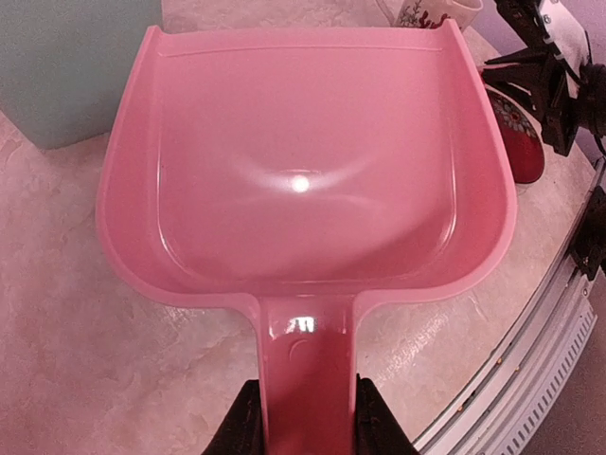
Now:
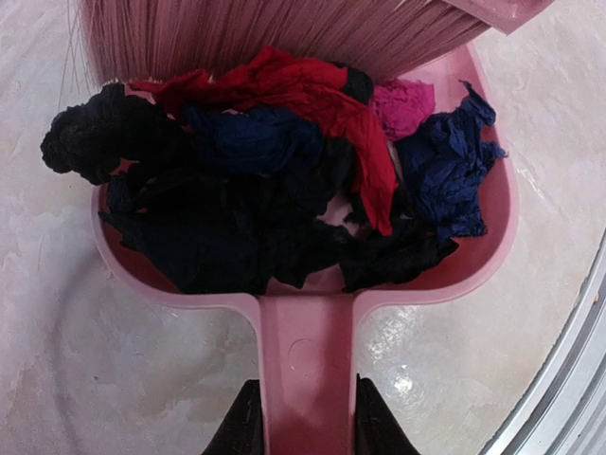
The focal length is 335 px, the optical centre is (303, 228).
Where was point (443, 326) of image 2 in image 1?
[430, 351]
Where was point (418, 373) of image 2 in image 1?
[418, 367]
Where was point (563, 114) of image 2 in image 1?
[499, 276]
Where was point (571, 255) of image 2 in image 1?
[487, 337]
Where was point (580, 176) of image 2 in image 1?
[499, 305]
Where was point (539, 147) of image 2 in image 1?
[482, 289]
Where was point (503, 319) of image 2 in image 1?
[453, 355]
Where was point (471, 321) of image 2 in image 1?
[440, 352]
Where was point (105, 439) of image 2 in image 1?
hidden
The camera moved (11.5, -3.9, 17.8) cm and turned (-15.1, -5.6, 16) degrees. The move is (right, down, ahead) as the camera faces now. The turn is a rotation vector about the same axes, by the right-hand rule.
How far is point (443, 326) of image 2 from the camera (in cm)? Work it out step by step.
In image 1: (430, 351)
Lens distortion: too large to triangulate
Estimated depth ≈ 11.8 cm
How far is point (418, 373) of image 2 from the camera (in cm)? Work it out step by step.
In image 1: (418, 367)
Lens distortion: too large to triangulate
Estimated depth ≈ 11.6 cm
